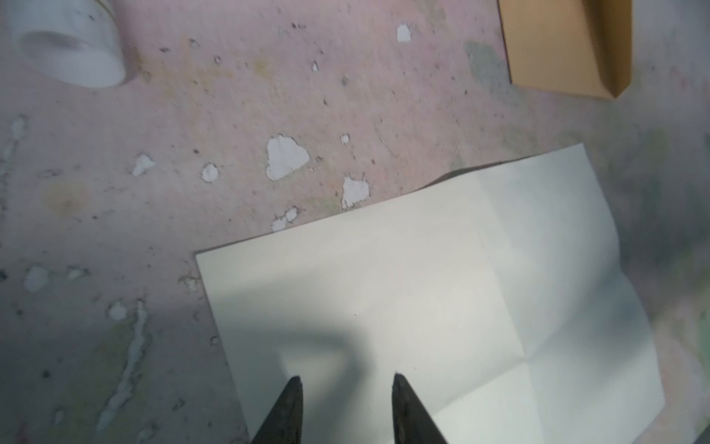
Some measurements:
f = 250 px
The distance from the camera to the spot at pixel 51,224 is three inches.
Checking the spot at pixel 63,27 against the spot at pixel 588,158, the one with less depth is the spot at pixel 63,27.
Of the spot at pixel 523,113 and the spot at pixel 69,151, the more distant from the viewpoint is the spot at pixel 523,113.
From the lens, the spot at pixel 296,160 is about five inches away.
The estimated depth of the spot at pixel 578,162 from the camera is seven inches.
